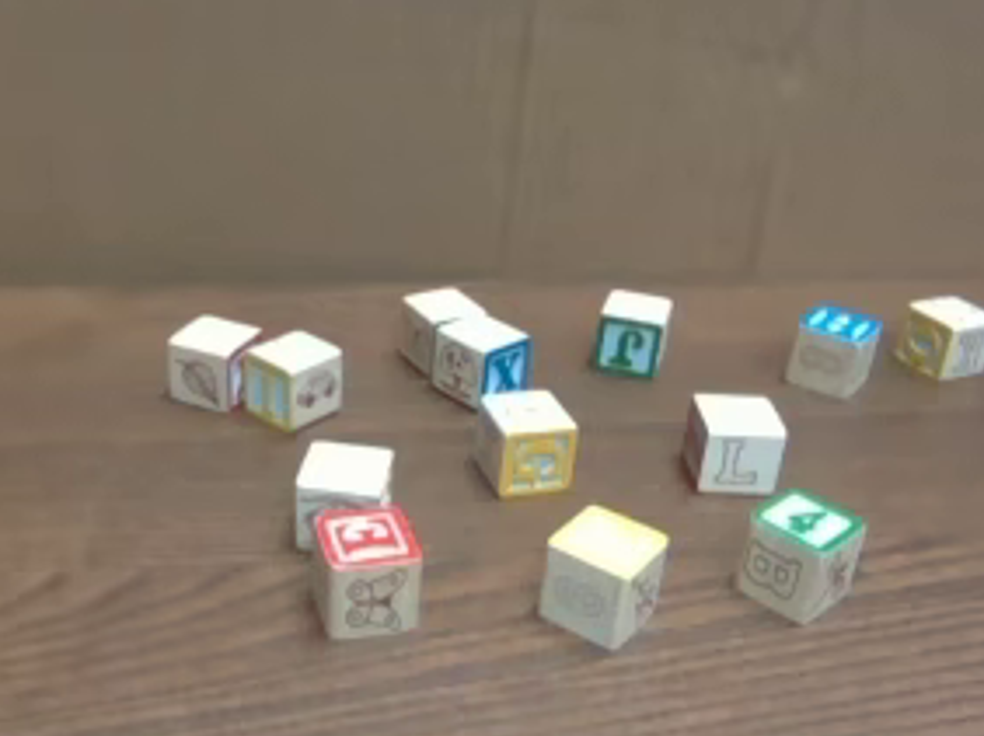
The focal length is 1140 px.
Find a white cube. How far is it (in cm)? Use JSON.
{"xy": [343, 490], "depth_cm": 39.4}
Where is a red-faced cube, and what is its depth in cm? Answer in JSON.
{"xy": [368, 577], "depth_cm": 35.8}
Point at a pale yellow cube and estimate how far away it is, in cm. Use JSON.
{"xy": [605, 577], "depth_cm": 35.9}
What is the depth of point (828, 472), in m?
0.47
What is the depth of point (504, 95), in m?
0.59
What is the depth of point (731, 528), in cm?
43.4
